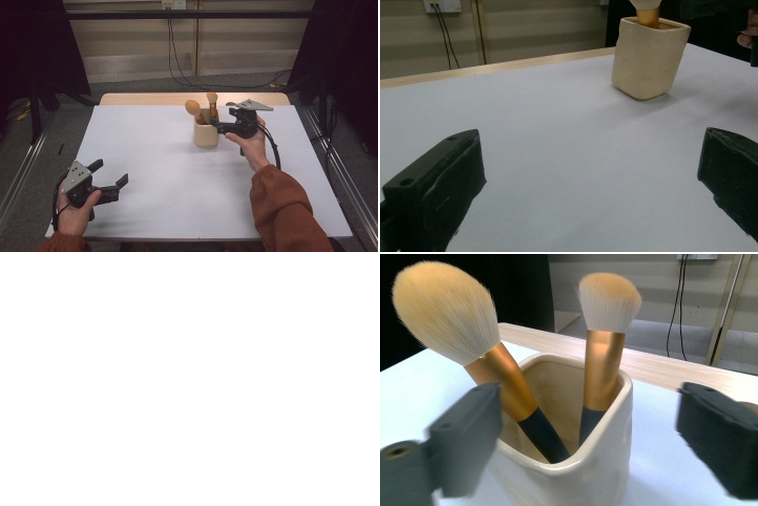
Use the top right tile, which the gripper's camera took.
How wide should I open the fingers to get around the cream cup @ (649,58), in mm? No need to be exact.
Looks like 97 mm.
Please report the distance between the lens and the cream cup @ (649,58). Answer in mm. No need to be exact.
324 mm from the camera.
